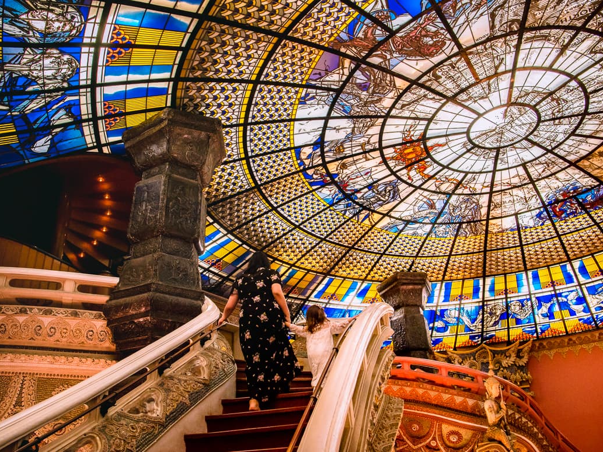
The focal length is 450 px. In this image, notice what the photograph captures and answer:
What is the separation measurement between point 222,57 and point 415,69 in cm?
293

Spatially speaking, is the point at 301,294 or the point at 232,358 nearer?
the point at 232,358

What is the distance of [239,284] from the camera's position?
407 cm

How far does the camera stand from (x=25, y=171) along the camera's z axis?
21.7 feet

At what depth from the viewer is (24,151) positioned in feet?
19.9

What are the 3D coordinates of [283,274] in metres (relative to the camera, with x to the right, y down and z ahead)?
(-0.42, 1.18, 10.88)

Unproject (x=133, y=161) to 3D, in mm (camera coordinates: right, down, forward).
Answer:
(-1852, -714, 4958)

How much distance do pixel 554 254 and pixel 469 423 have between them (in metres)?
5.67

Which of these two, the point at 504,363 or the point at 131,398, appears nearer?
the point at 131,398

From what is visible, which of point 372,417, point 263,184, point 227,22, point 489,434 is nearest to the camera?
point 372,417

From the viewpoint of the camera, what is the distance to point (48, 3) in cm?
461

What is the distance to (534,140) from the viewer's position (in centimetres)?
844

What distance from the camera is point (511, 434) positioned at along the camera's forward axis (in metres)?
7.34

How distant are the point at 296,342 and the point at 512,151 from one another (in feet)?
19.3

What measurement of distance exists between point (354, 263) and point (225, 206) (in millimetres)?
4028

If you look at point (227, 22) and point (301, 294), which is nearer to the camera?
point (227, 22)

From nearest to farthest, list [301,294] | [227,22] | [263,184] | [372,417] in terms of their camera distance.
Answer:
1. [372,417]
2. [227,22]
3. [263,184]
4. [301,294]

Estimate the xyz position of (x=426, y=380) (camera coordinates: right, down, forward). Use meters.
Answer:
(2.16, 2.68, 7.68)

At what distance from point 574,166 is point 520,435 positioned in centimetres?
535

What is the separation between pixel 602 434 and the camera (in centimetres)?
1062

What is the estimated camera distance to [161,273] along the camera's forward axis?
158 inches

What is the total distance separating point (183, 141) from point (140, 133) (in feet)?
1.78

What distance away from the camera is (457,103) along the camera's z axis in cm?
754
